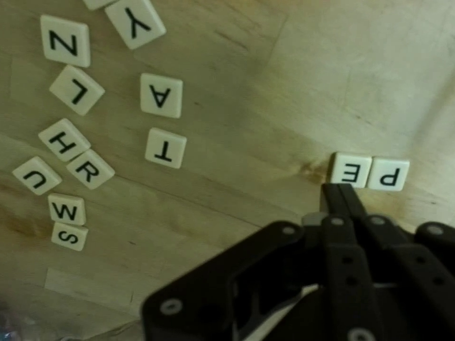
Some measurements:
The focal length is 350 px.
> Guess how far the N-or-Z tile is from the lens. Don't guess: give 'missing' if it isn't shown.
about 15 centimetres
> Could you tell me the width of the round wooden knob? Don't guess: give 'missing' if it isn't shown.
missing
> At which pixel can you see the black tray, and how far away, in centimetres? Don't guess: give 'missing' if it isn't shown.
missing
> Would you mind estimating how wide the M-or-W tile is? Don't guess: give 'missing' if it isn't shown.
about 2 centimetres
